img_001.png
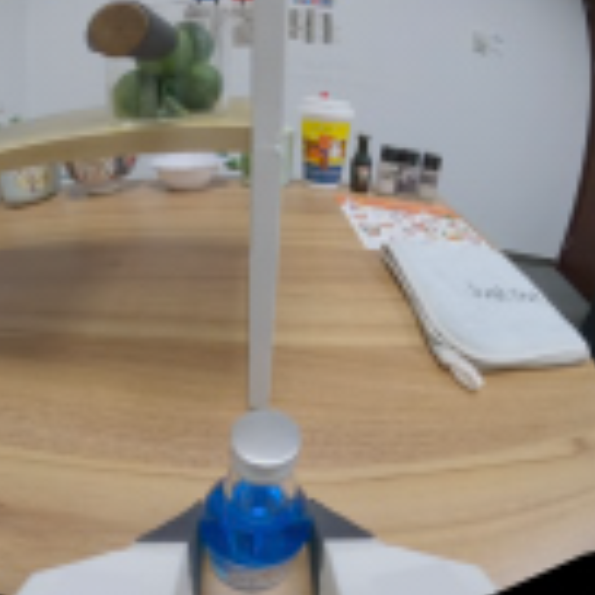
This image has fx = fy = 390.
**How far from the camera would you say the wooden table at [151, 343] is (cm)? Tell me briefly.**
Around 26.3 centimetres.

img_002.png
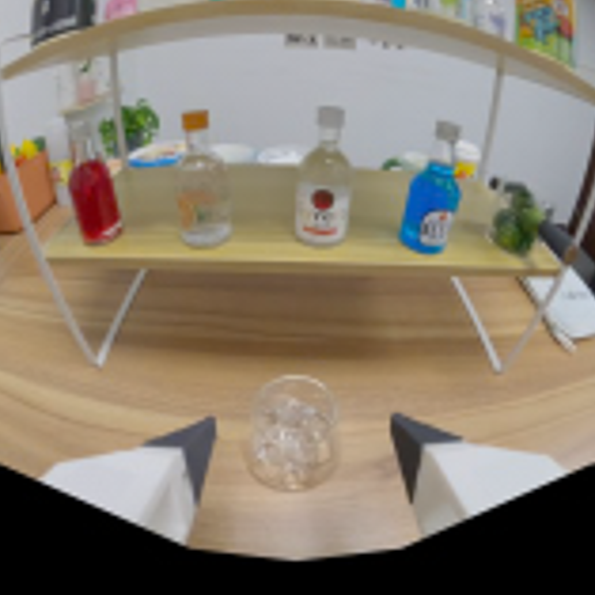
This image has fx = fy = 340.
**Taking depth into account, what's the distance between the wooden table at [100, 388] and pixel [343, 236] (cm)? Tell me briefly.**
About 30.1 centimetres, straight-line.

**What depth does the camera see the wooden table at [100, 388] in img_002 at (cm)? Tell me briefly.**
I'd say 31.1 centimetres.

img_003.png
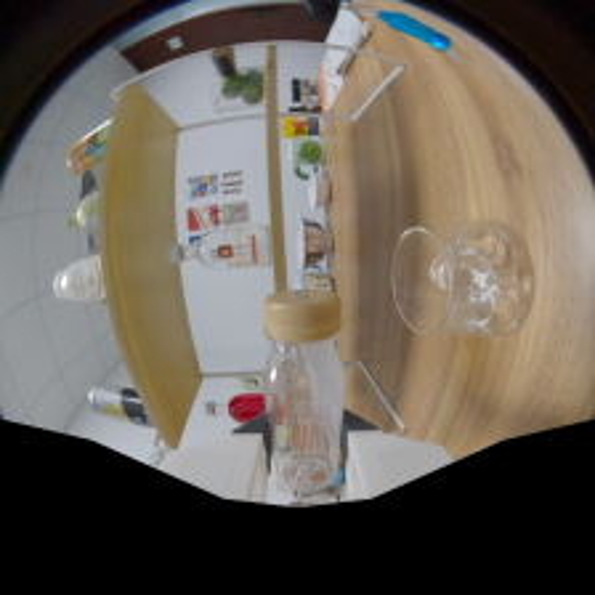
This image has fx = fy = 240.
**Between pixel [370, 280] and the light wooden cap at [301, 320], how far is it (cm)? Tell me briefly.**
Somewhere around 32.1 centimetres.

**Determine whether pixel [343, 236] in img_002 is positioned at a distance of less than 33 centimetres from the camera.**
Yep

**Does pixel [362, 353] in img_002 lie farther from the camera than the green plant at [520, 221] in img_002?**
Yep

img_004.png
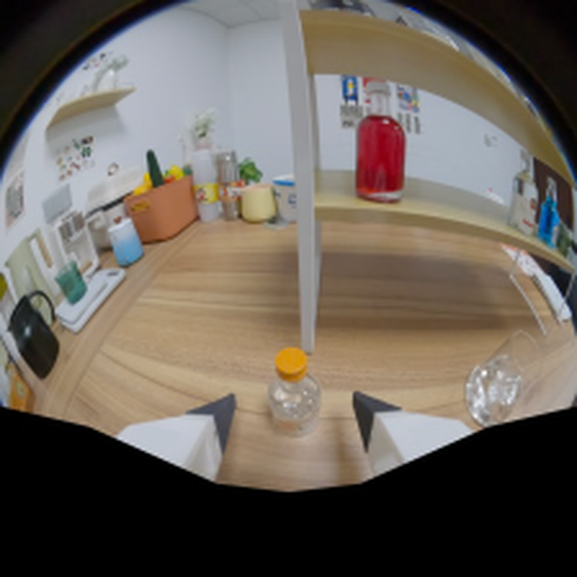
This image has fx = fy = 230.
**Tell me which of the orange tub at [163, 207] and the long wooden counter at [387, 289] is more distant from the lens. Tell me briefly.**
The orange tub lies farther out.

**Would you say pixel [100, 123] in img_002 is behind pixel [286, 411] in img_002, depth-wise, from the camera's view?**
Yep

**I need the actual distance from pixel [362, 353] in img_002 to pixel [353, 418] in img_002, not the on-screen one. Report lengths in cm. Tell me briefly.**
Around 8.5 centimetres.

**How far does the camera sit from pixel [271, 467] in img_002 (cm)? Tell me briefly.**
It's roughly 23.7 centimetres from the lens.

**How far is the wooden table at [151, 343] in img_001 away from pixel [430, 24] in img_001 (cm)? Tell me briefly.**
Best guess: 217.5 centimetres.

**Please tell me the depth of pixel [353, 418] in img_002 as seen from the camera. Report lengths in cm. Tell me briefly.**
Estimated at 30.9 centimetres.

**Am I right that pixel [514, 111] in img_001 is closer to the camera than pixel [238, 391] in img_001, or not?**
Nope

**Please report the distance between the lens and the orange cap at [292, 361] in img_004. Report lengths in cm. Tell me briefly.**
12.1 centimetres, roughly.

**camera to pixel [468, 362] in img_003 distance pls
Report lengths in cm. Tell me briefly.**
The camera is 15.7 centimetres from pixel [468, 362] in img_003.

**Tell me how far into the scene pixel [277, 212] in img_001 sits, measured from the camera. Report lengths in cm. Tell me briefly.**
Around 15.3 centimetres.

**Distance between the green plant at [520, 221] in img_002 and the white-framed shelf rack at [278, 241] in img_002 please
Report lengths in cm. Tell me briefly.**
I get 20.4 centimetres.

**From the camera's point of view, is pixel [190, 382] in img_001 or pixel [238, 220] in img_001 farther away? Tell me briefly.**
The more distant is pixel [238, 220] in img_001.

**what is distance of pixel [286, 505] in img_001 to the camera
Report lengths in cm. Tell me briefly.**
10.3 centimetres, roughly.

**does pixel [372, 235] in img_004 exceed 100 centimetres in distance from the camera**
Nope

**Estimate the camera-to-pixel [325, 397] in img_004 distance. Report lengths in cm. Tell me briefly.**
19.6 centimetres or so.

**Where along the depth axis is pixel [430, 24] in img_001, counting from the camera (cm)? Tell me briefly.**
Maybe 155.2 centimetres.

